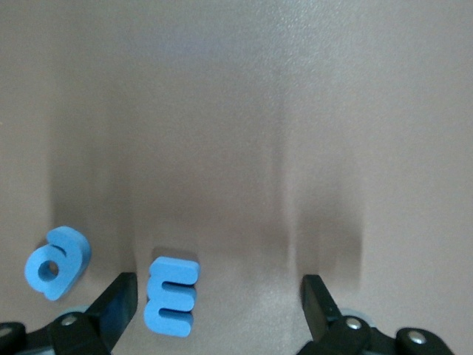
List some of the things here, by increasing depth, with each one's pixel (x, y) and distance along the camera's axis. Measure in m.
1. blue foam letter: [171, 296]; 0.139 m
2. blue foam letter: [66, 247]; 0.139 m

